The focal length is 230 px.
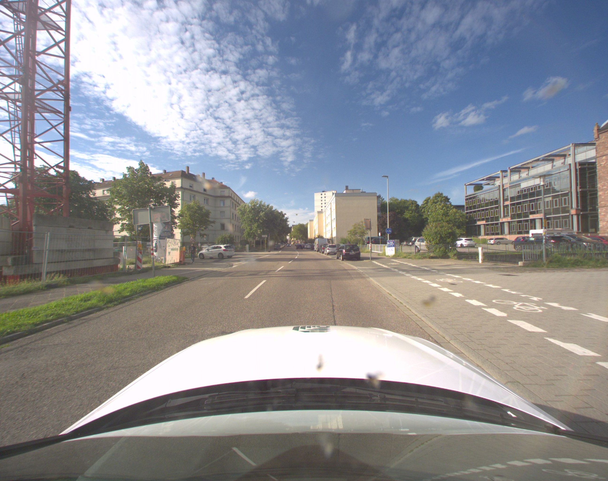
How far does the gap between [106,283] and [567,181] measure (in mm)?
61814

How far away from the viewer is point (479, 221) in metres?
59.6

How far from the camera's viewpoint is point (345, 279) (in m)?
9.10

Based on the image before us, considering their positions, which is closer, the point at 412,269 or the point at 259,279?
the point at 259,279

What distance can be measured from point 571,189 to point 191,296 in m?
58.6

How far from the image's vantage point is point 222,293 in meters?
7.15

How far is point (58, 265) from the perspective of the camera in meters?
10.4

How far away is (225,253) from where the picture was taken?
25.2 meters

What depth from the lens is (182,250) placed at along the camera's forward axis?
2020 centimetres

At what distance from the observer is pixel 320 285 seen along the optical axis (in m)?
7.88

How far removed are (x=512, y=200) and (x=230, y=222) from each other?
66475mm

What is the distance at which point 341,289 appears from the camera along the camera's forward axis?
23.8 feet

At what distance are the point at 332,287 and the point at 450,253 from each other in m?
14.9

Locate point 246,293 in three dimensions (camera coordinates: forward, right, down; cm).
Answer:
(696, -189, 164)

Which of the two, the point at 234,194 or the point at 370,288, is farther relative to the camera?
the point at 234,194

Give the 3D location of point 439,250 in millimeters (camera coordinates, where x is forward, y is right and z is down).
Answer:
(18485, 10639, 875)

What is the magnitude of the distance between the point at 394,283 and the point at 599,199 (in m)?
50.7

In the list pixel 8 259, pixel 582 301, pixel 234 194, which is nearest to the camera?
pixel 582 301

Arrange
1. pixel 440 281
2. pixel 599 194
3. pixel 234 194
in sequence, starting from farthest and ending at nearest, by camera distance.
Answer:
pixel 234 194, pixel 599 194, pixel 440 281

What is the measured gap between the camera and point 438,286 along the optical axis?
7092 mm

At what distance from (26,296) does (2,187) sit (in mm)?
7566

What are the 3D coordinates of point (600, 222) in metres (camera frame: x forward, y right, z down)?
(34.97, 44.89, -2.58)

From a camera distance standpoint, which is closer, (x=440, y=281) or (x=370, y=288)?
(x=370, y=288)
